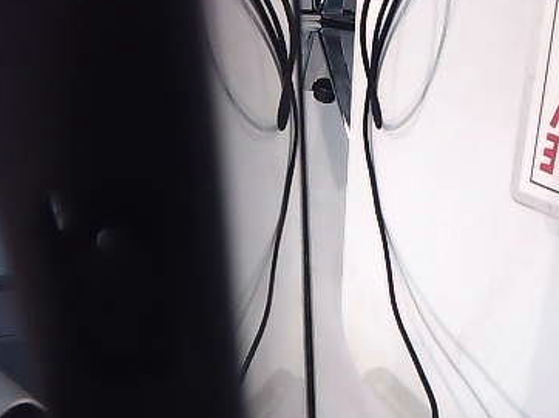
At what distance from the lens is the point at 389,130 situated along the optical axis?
0.451m

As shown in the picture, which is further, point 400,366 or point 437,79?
point 400,366

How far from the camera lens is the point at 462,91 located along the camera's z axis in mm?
373

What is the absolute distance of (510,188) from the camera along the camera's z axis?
339mm

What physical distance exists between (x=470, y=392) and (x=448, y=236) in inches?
3.53

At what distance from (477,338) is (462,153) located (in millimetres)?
101

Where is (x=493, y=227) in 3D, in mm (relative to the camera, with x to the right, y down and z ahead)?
(110, 9, 354)

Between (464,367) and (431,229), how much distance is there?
8.3 cm

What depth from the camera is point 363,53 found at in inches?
18.88

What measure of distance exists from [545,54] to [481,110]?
0.245ft

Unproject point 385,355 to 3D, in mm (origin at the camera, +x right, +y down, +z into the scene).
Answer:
(73, 102, 479)

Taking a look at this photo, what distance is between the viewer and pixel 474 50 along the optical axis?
0.361 metres

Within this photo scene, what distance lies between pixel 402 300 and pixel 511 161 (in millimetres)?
143

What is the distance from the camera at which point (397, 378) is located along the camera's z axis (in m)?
0.465

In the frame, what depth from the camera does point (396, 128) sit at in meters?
0.442

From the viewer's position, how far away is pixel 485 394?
0.370 metres

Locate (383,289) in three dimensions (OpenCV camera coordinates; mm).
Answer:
(71, 55, 472)

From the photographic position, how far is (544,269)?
0.319 metres

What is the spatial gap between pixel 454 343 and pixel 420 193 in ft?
0.300
